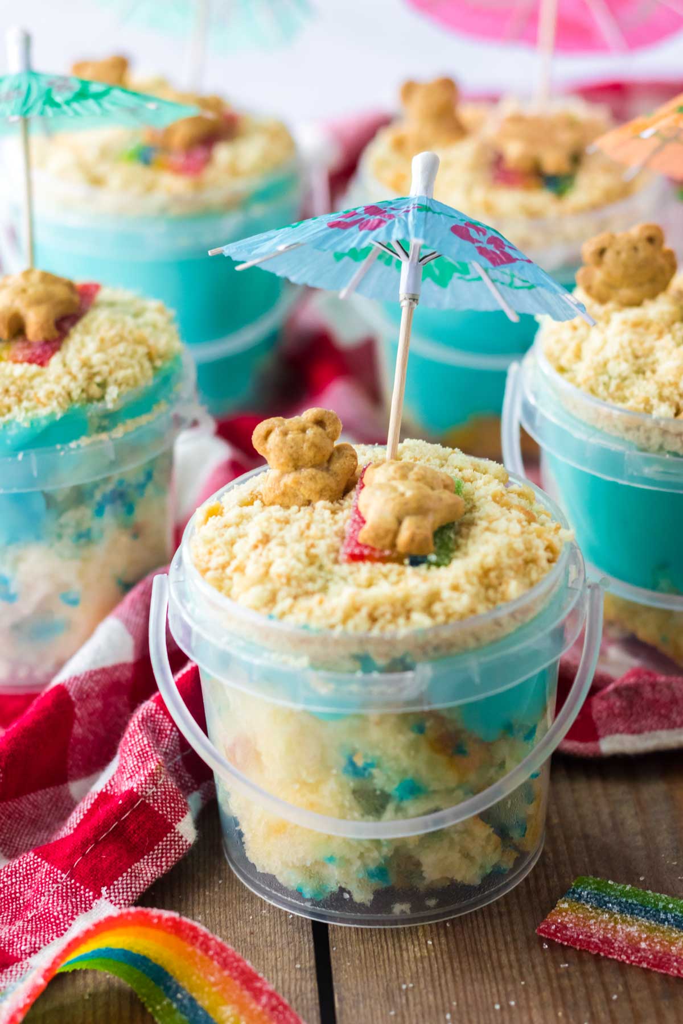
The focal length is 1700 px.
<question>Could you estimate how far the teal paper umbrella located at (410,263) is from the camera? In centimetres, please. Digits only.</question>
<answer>38.8</answer>
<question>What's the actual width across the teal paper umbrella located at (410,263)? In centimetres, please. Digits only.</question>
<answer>8.7</answer>
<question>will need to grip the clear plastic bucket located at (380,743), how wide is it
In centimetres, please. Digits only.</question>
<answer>10.3</answer>
